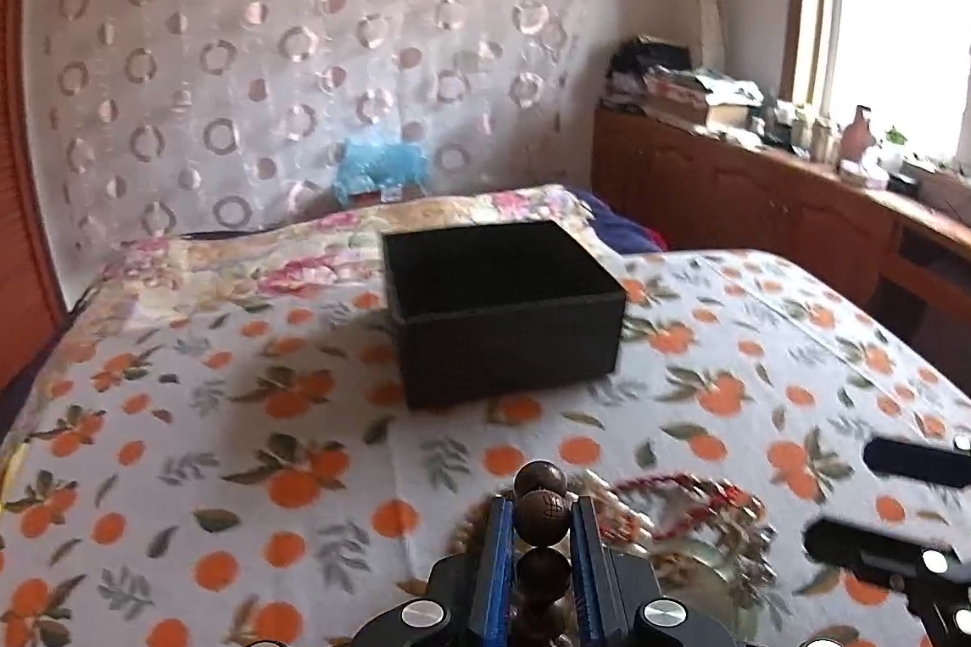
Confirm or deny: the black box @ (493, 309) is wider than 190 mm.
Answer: nope
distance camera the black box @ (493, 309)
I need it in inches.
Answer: 10.2
